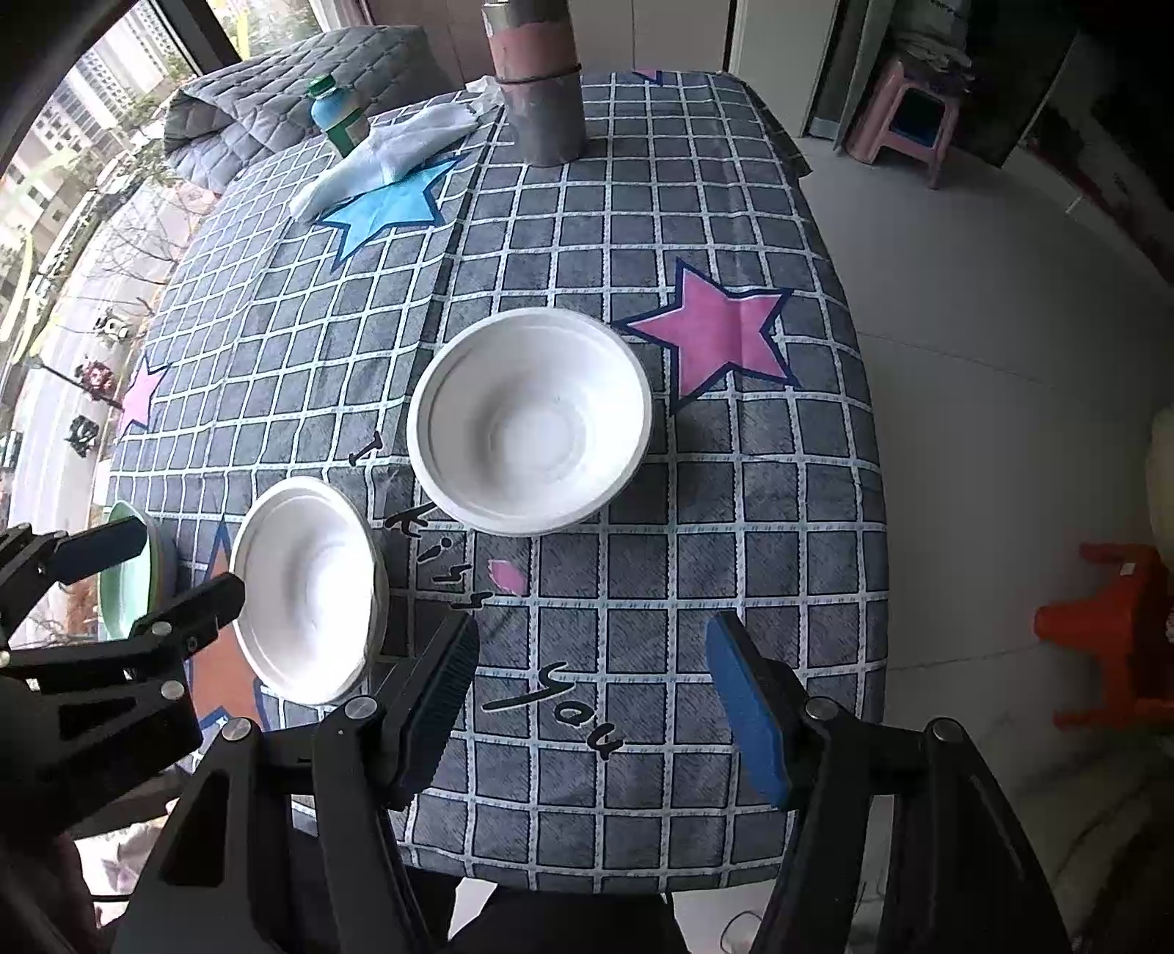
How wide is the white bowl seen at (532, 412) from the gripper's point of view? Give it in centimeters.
11.8 cm

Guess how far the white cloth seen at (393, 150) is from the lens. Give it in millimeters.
288 mm

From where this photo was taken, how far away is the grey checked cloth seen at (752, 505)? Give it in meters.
0.227 m

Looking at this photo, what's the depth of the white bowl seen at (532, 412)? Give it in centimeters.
24.9 cm

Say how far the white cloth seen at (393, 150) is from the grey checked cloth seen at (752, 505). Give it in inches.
16.5 in

